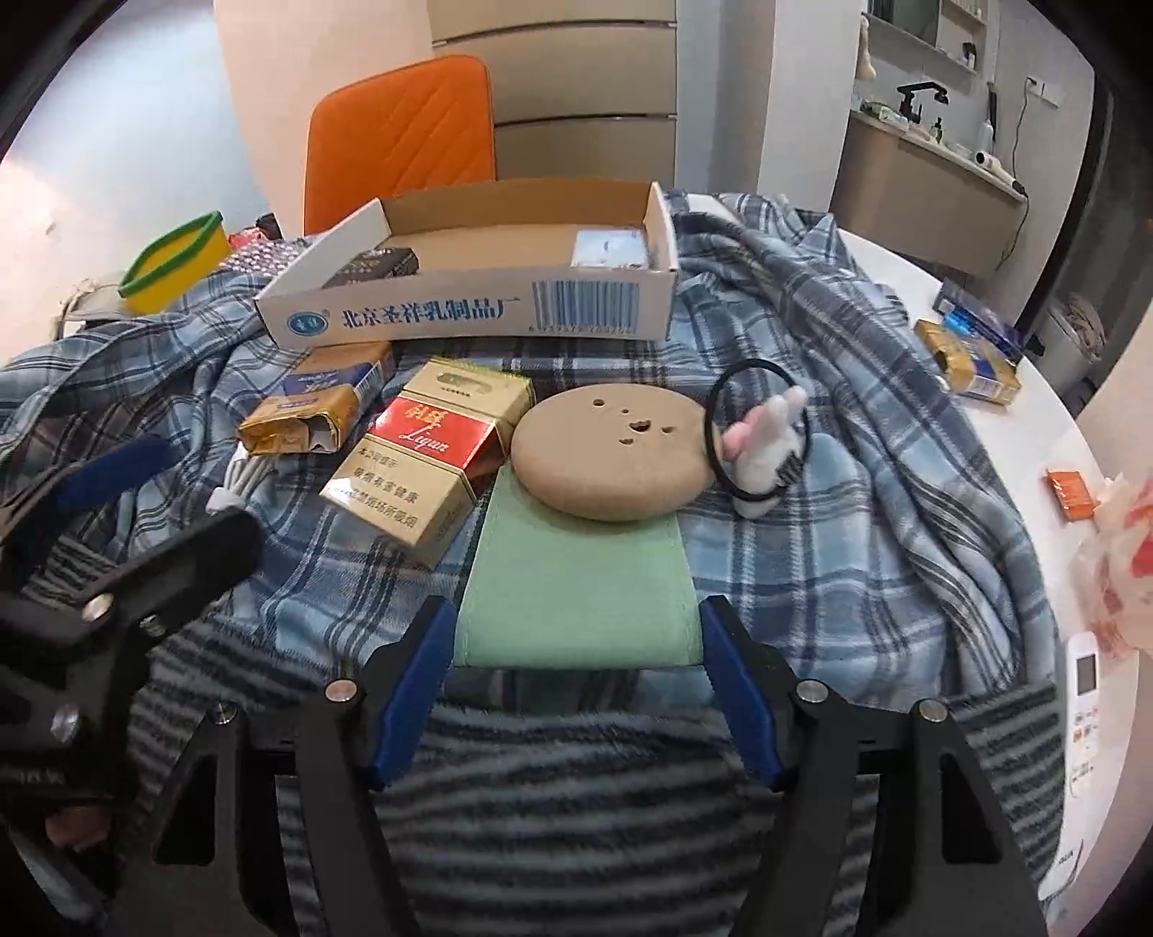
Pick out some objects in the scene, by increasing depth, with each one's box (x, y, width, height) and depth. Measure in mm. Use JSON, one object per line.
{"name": "white plush toy", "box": [721, 385, 87, 133], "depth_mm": 155}
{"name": "red and gold cigarette carton", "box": [321, 358, 213, 209], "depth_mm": 159}
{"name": "brown round cushion", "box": [511, 383, 201, 138], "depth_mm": 161}
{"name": "gold and blue packet", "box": [238, 342, 157, 113], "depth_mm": 167}
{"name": "white cardboard box", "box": [256, 179, 422, 170], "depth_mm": 283}

